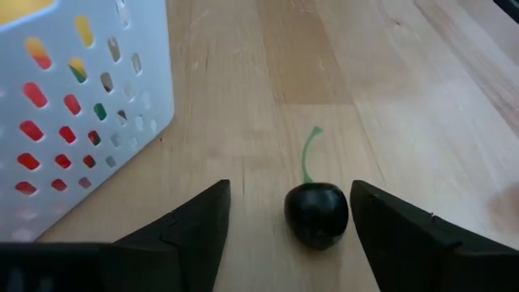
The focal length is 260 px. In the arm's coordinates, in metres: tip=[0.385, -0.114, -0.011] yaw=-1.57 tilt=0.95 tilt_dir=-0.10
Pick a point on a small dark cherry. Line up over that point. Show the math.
Small dark cherry: at (316, 212)
Going straight down, the gripper lands at: (286, 194)
Error right in the image ≈ 0.004 m
Error up in the image ≈ -0.015 m
Image right, in the arm's axes = (cos(yaw), sin(yaw)) = (cos(-1.57), sin(-1.57)) = (0.001, -1.000)
Image up, in the arm's axes = (-sin(yaw), cos(yaw)) = (1.000, 0.001)
Move = error right × image right + error up × image up = 0.004 × (0.001, -1.000) + (-0.015) × (1.000, 0.001) = (-0.015, -0.004) m
New position = tip + move = (0.385, -0.114) + (-0.015, -0.004) = (0.370, -0.118) m
Distance to move = √((-0.015)² + (-0.004)²) = 0.016 m
Lined up to begin with (within 0.02 m)? 0.016 < 0.02, so yes
